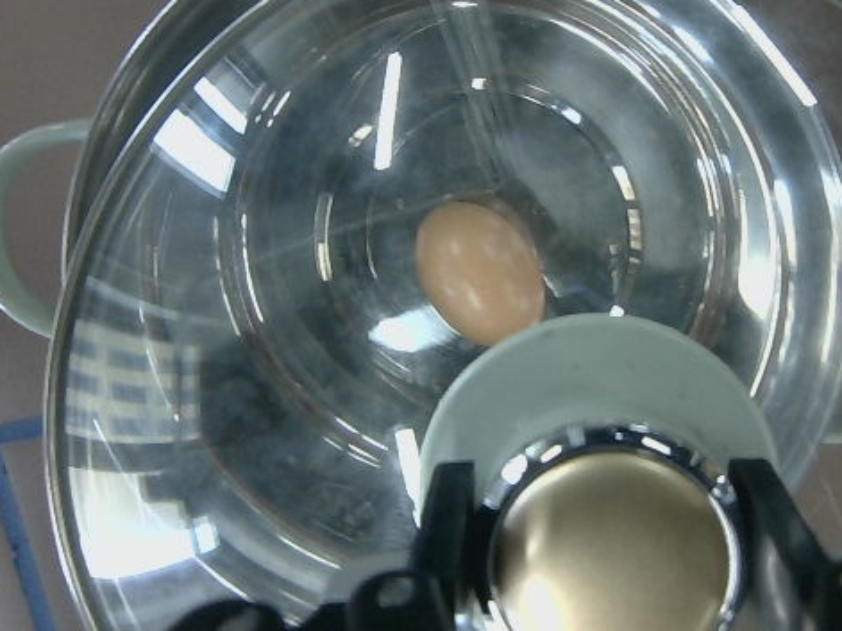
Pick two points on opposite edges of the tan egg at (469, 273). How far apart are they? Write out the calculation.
Actual size ~ 4.0 cm
Edge pixels: (426, 295), (530, 243)
Size in pixels = sqrt((530 - 426)**2 + (295 - 243)**2) = 116 px
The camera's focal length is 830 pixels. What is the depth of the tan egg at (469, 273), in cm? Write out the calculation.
Distance from the camera = focal length * actual size / size in pixels = 830 * 4.0 / 116 = 28.6 cm
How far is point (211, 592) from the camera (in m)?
0.211
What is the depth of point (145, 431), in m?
0.208
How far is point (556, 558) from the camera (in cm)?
13.3
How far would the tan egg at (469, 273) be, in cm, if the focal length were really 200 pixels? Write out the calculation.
Distance from the camera = focal length * actual size / size in pixels = 200 * 4.0 / 116 = 6.9 cm
